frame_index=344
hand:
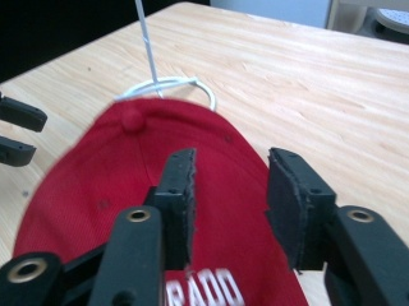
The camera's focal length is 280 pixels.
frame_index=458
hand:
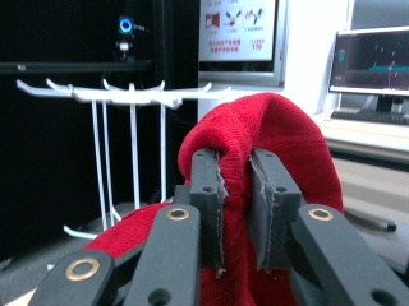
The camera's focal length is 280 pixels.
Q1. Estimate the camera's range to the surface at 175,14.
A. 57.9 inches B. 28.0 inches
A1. A.

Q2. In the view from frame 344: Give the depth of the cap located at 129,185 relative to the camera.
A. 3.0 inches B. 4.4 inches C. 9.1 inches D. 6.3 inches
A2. C.

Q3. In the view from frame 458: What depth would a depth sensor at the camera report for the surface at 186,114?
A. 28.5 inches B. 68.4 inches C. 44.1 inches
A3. B.

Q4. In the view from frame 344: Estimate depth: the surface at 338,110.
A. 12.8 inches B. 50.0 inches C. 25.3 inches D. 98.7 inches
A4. A.

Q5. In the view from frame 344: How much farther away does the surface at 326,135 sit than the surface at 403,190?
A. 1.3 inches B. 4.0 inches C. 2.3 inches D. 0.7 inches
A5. C.

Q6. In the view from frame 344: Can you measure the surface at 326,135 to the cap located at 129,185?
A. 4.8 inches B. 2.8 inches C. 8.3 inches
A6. C.

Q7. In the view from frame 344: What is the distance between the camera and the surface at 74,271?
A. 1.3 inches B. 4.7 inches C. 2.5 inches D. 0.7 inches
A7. C.

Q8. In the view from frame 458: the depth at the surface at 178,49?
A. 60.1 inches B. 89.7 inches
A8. A.

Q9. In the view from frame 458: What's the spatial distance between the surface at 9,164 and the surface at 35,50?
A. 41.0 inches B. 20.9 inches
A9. B.

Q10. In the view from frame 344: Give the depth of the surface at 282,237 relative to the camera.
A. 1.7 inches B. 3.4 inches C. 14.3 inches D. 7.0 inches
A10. B.

